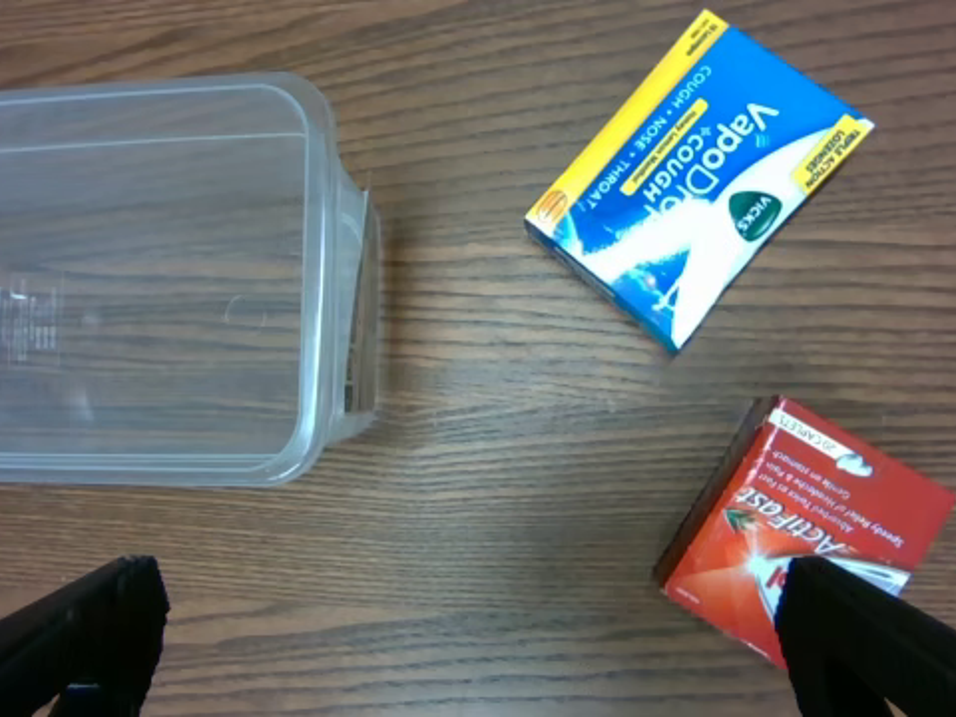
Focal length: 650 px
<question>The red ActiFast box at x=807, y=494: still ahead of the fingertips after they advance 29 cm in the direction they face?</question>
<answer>no</answer>
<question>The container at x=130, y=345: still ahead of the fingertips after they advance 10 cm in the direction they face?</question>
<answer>yes</answer>
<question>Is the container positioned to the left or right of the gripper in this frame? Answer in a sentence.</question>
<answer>It's left for the container.</answer>
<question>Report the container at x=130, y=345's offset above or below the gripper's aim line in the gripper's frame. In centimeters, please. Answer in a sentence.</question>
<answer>The up/down offset of the container at x=130, y=345 from the tool axis, in the tool frame, is 5.6 cm down.</answer>
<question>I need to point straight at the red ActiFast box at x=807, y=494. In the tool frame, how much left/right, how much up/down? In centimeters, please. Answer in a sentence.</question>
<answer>It's 12.4 cm right and 7.1 cm down in the gripper's frame.</answer>
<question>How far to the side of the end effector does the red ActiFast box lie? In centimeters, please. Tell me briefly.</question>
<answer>Looks like 12.4 cm right.</answer>
